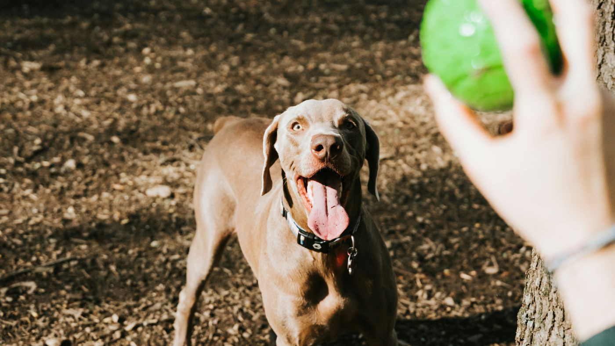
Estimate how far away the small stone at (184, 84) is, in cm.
767.2
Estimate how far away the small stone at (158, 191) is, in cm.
584.0
